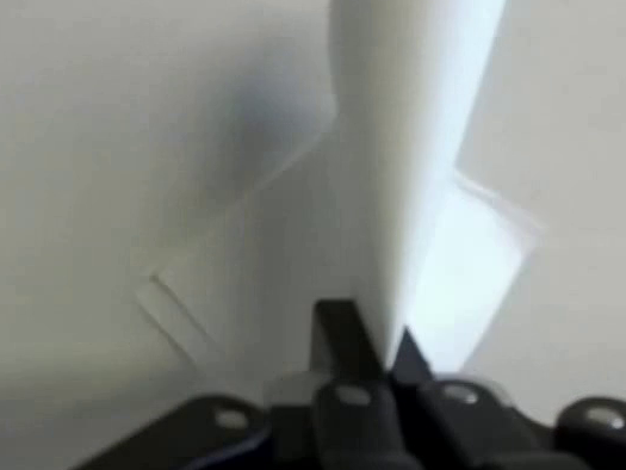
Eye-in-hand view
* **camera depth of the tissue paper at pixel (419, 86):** 14.2 cm
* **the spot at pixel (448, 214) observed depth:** 19.6 cm
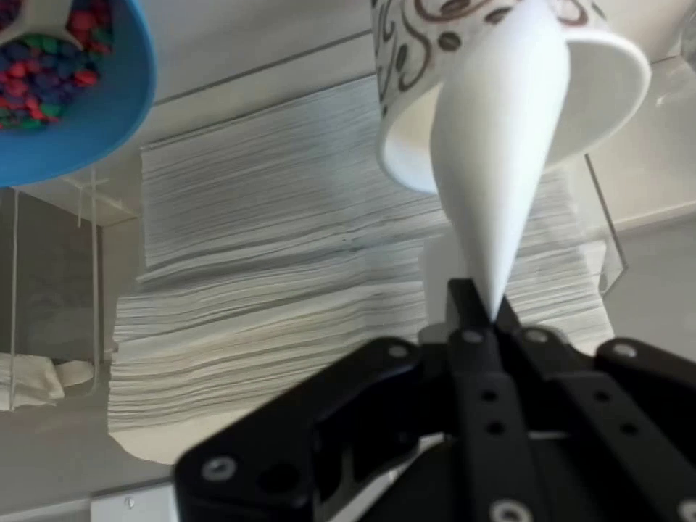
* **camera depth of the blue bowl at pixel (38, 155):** 23.8 cm
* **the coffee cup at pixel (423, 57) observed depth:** 15.3 cm
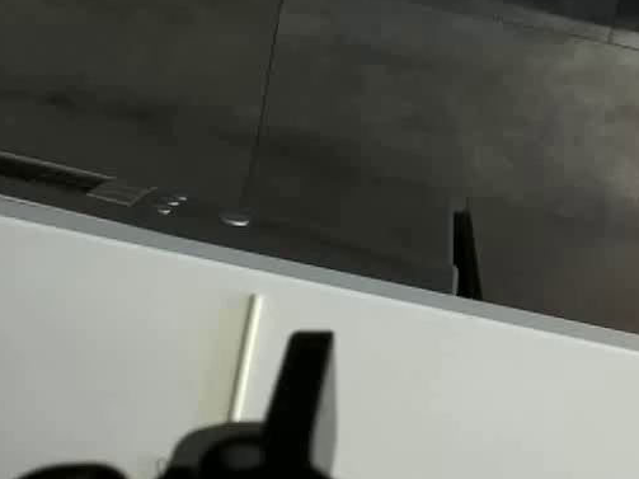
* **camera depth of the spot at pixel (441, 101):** 133.8 cm
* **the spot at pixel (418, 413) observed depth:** 50.3 cm
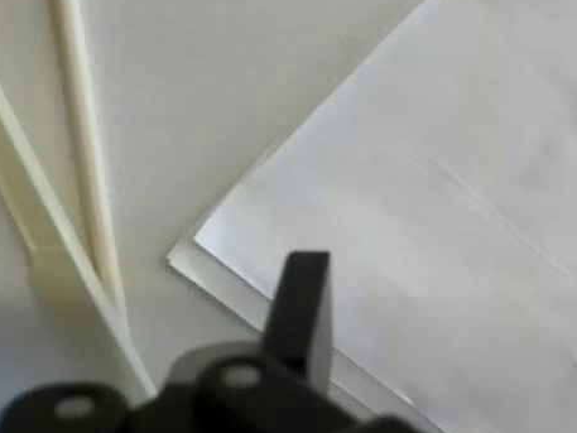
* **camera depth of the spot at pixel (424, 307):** 23.3 cm
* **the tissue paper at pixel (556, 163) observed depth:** 21.4 cm
